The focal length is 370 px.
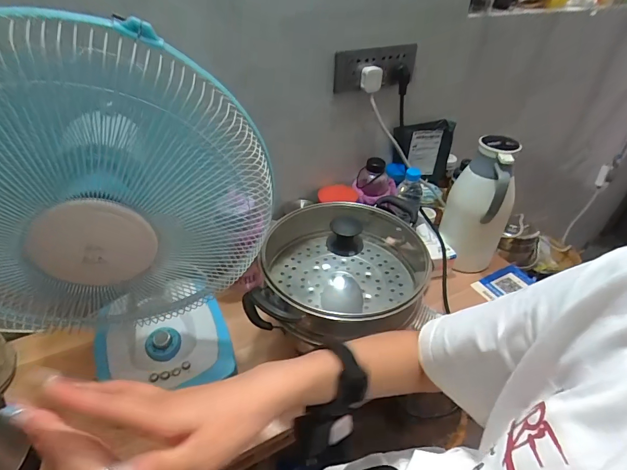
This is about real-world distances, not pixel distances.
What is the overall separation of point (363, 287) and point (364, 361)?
0.937 ft

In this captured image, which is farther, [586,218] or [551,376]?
[586,218]

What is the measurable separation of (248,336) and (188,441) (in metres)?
0.52

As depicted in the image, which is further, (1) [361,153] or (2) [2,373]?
(1) [361,153]

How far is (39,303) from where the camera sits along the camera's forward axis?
0.51 metres

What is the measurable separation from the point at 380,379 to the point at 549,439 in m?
0.18

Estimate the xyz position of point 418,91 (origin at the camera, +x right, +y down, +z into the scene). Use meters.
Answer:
(0.230, -0.316, 0.811)

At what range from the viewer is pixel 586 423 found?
0.19 metres

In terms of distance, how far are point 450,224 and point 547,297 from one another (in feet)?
2.14

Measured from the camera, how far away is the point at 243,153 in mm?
403

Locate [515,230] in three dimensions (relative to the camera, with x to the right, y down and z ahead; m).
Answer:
(0.571, -0.014, 1.042)

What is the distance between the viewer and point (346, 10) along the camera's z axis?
0.59 metres

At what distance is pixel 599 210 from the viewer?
1795 millimetres

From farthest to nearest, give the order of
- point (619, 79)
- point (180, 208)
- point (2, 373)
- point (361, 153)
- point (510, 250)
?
point (619, 79), point (510, 250), point (361, 153), point (2, 373), point (180, 208)

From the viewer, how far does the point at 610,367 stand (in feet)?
0.66

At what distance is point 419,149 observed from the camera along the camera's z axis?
90.2 cm

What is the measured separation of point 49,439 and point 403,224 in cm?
53.8

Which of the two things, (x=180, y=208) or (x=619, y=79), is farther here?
(x=619, y=79)

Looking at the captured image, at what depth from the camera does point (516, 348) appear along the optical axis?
280 mm

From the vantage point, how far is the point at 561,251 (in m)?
1.18

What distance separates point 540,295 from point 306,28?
53.9 cm

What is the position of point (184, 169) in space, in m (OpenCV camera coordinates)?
(-0.149, -0.076, 0.427)

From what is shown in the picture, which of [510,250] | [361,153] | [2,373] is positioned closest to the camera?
[2,373]
